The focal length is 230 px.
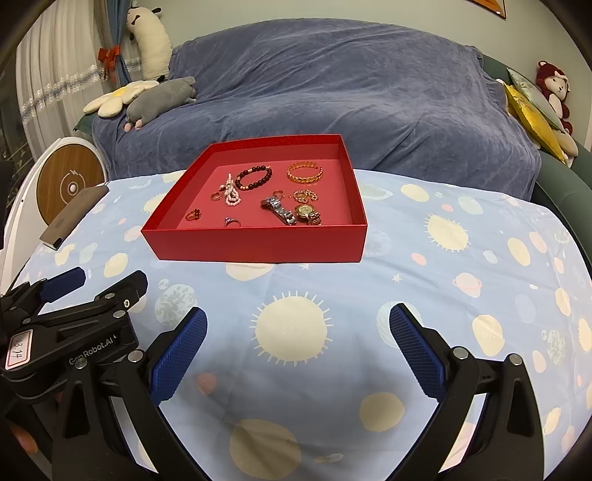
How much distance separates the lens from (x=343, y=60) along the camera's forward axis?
84.1 cm

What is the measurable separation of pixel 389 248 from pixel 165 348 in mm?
229

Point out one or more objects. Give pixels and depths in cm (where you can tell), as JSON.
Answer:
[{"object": "red tray", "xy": [259, 244], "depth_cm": 21.3}, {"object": "blue blanket", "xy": [333, 92], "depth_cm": 83.8}, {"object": "watch", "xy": [305, 211], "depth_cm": 26.8}, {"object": "gold bangle", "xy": [305, 172]}]

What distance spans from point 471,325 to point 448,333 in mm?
30

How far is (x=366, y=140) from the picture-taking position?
685 mm

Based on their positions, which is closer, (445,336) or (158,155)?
(445,336)

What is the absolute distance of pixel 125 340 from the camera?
0.261 ft

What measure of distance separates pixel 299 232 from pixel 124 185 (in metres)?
0.478

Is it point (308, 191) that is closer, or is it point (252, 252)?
point (252, 252)

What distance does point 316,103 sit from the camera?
0.723 metres

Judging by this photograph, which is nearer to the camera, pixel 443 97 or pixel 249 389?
pixel 249 389

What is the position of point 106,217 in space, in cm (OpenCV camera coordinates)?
(-36.9, -4.5, 32.8)

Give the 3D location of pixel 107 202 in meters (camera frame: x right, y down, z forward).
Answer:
(-0.412, -0.081, 0.367)

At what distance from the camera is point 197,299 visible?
20.5 cm

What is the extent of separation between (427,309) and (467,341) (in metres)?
0.054

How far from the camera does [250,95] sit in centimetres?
94.3

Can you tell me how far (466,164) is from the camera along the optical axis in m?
0.634

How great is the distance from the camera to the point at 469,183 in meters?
0.655
